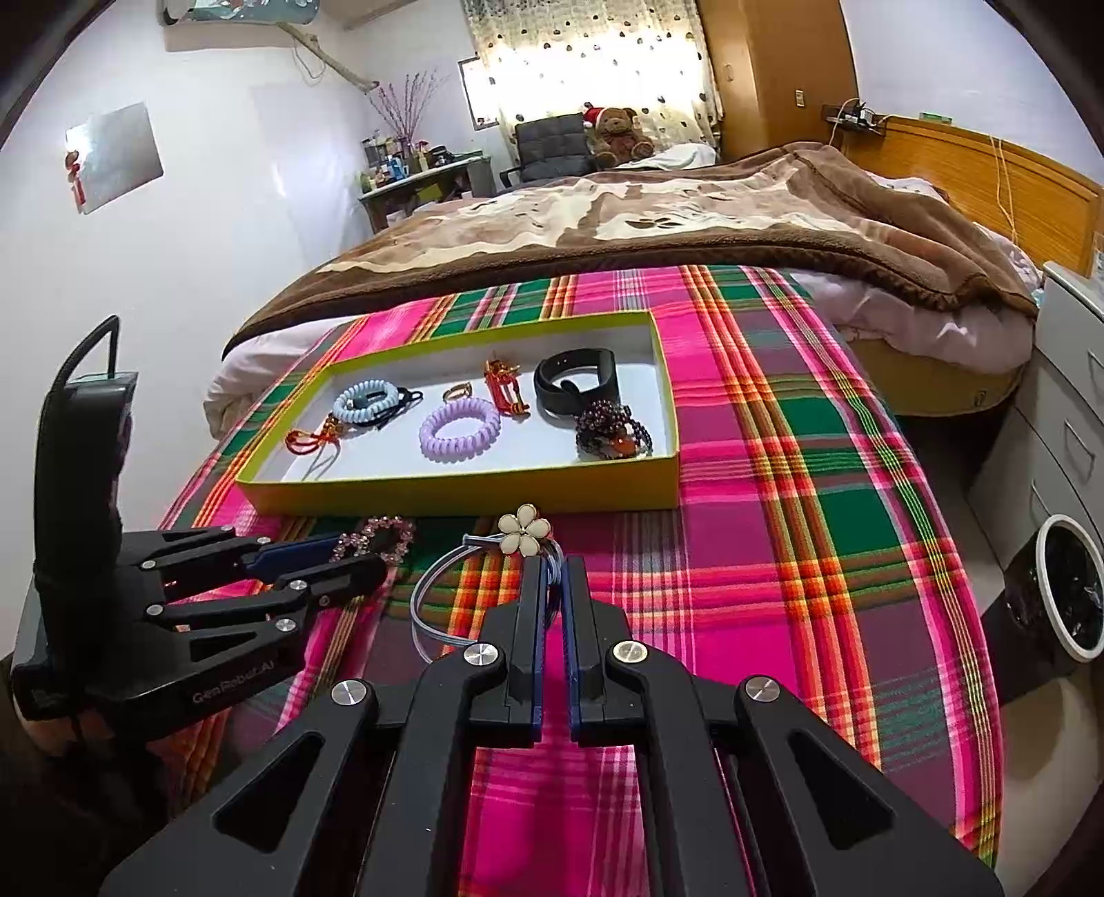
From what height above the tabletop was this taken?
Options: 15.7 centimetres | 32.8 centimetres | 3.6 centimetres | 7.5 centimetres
15.7 centimetres

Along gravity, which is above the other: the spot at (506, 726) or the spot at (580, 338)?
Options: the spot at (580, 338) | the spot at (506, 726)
the spot at (506, 726)

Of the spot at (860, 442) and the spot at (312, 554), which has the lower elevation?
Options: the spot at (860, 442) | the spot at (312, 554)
the spot at (860, 442)

